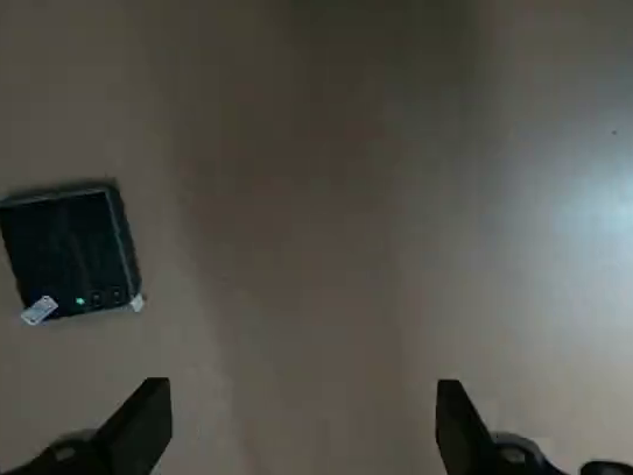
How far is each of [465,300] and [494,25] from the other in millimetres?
199

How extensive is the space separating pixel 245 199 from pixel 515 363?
24.7 centimetres

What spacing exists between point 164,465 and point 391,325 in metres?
0.201

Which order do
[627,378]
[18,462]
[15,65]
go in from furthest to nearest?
[627,378]
[18,462]
[15,65]

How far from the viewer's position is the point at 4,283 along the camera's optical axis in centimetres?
31.1

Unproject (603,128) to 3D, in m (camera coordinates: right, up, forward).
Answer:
(0.214, 0.081, 0.328)

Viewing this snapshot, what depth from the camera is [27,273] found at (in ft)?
0.967

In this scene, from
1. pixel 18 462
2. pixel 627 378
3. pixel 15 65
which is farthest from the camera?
pixel 627 378

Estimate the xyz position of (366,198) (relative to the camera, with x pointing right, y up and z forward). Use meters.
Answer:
(0.036, 0.028, 0.323)

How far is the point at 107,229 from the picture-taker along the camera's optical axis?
11.69 inches

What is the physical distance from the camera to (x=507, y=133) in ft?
1.057

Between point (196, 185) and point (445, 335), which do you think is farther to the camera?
point (445, 335)

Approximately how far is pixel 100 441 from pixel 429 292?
0.268 metres

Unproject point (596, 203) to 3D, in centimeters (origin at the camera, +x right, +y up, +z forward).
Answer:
(21.5, 2.6, 33.8)

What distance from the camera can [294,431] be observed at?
0.350 metres

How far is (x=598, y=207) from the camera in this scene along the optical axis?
339mm

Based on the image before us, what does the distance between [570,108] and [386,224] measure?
6.28 inches

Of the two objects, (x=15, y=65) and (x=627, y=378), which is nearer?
(x=15, y=65)

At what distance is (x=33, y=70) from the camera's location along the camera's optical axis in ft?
0.957

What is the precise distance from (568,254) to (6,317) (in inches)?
16.21

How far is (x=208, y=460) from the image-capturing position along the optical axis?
1.139ft

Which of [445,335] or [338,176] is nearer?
[338,176]

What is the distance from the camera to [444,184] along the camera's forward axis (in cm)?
32.5
